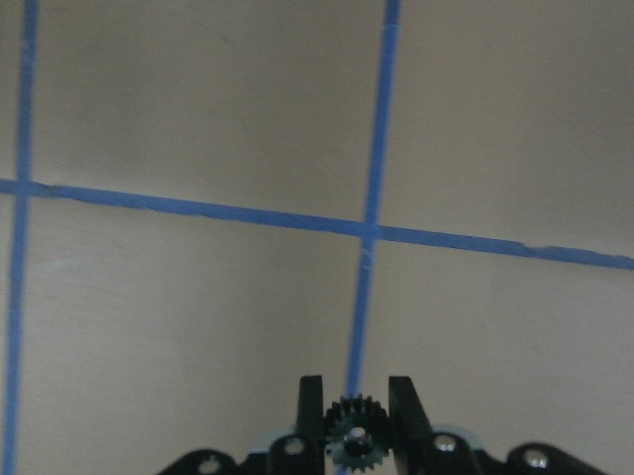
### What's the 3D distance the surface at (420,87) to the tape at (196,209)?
0.174 m

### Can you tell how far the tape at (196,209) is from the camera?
0.327 m

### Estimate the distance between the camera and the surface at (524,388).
0.338 m

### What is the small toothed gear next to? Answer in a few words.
The black gripper fingers

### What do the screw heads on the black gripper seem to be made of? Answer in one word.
Metal

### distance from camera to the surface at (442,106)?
0.321 m

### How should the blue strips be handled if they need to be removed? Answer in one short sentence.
Lift one end and peel each strip back slowly so it doesn't tear.

